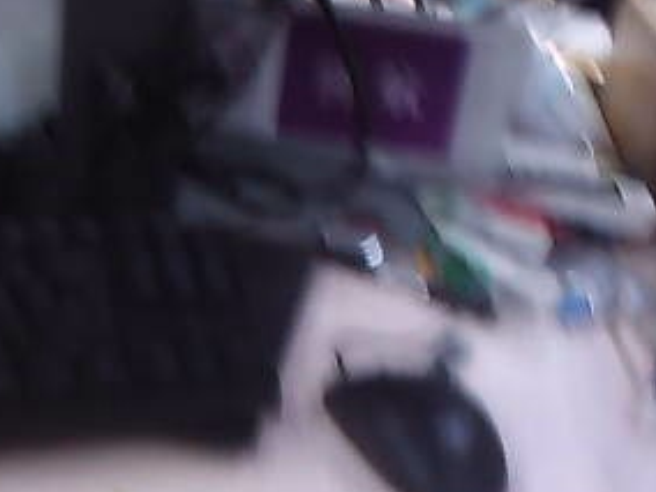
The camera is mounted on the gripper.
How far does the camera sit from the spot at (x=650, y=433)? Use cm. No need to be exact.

Around 57 cm

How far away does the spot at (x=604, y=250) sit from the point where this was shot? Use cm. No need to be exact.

Around 72 cm

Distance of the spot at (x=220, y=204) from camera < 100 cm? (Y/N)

Y

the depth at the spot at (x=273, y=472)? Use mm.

Around 495 mm

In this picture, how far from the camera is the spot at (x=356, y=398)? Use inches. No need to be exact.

Around 20 in

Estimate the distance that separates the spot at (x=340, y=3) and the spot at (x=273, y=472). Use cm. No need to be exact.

Around 28 cm

